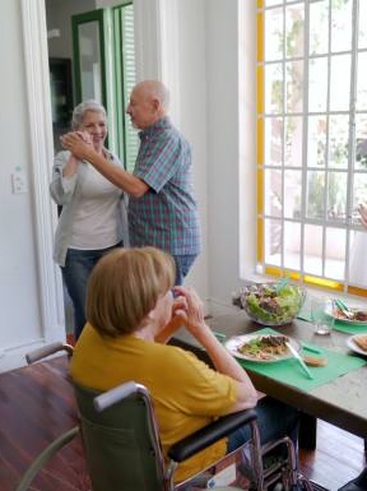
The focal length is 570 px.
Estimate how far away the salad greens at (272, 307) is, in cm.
190.9
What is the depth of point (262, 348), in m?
1.672
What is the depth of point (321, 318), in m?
1.815
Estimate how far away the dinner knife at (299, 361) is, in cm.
154.3
